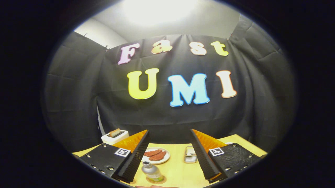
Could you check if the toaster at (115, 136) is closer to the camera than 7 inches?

no

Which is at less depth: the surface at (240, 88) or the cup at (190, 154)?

the cup at (190, 154)

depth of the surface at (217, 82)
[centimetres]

around 68.9 centimetres

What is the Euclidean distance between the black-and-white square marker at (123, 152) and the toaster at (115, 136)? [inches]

around 20.4 inches

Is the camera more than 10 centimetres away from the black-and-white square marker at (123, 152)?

no

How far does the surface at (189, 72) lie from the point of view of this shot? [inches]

around 28.7 inches

